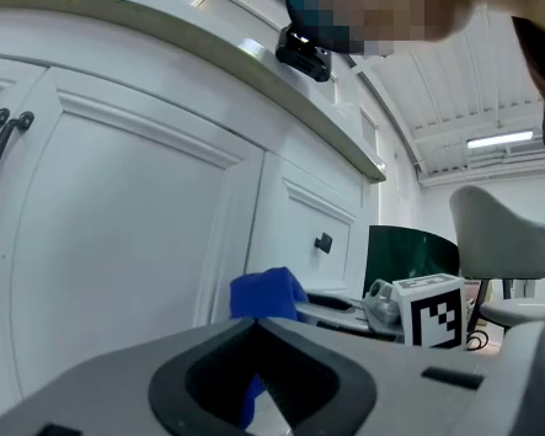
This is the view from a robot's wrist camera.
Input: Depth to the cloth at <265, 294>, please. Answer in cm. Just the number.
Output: 15.7
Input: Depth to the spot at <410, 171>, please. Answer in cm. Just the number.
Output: 293.3
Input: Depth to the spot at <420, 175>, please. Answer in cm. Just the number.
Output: 342.6
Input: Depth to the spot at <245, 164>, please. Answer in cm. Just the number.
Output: 23.6
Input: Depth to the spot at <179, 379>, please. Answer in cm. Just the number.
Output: 4.4
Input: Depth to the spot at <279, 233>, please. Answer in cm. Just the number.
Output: 26.4
